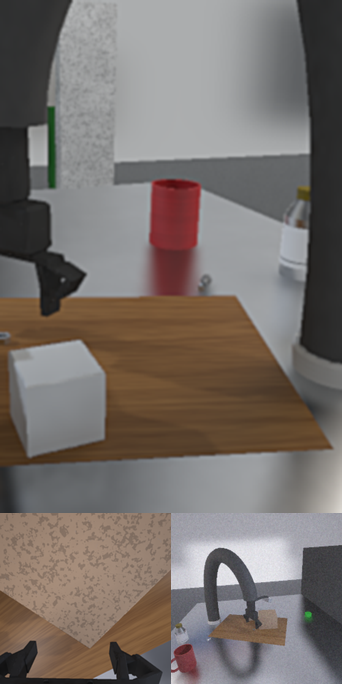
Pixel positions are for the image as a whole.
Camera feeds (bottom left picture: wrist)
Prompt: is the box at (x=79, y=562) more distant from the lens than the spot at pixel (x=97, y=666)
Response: no

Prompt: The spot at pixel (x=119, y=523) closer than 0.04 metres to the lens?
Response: no

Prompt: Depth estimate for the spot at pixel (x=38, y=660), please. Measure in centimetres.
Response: approx. 20.5 centimetres

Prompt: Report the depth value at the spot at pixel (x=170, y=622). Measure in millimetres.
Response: approx. 181 millimetres

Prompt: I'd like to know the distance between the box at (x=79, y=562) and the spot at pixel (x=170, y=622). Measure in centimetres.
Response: approx. 17.5 centimetres

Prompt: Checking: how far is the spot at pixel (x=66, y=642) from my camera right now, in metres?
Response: approx. 0.193 metres

